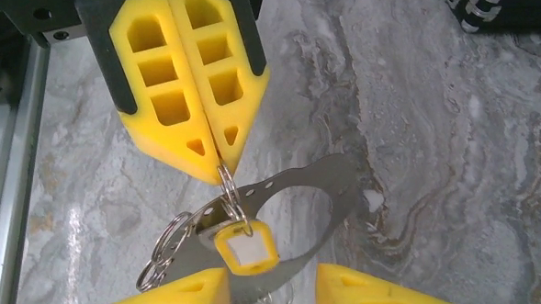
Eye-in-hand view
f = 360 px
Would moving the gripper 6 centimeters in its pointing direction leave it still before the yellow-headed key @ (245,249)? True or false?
false

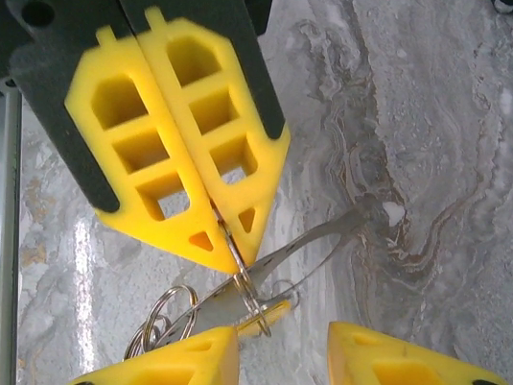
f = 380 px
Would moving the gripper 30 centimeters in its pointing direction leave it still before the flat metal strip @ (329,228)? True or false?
false

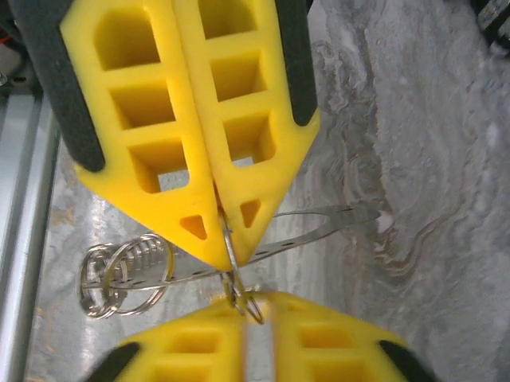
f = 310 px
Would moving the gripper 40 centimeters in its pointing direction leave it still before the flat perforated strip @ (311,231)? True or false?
false

